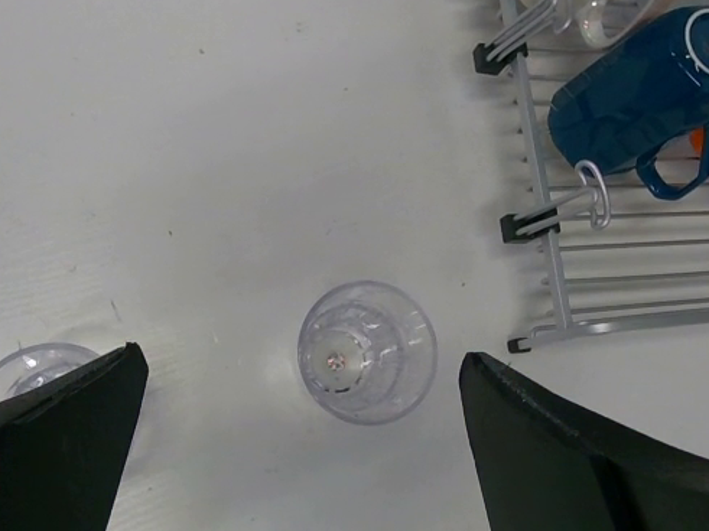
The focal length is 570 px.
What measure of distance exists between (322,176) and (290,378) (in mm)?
156

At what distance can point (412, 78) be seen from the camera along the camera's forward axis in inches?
18.95

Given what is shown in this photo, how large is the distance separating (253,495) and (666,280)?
389mm

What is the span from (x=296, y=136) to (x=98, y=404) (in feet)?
1.153

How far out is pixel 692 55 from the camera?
346 millimetres

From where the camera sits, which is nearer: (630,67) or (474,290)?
(630,67)

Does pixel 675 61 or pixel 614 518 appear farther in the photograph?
pixel 675 61

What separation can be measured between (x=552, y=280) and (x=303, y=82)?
242 mm

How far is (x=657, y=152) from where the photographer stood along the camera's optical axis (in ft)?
1.345

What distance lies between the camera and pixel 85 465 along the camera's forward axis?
0.358 feet

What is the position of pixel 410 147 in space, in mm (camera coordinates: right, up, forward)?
(45, 95, 466)

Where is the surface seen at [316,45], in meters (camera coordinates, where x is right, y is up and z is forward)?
(-0.031, 0.178, 0.465)

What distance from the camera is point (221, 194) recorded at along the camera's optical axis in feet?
1.364

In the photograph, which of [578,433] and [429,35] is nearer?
[578,433]

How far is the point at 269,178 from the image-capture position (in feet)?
1.406

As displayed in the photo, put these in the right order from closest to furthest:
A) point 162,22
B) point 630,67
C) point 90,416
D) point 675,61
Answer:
point 90,416 → point 675,61 → point 630,67 → point 162,22

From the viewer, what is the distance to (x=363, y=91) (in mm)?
467

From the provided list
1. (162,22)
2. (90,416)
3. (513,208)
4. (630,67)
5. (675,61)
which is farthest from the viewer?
(513,208)

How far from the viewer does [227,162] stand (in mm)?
423

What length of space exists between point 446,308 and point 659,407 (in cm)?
20.0

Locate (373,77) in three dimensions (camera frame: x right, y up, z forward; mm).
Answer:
(15, 154, 472)

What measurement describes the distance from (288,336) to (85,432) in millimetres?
296

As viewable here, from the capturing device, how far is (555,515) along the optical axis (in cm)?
9.1
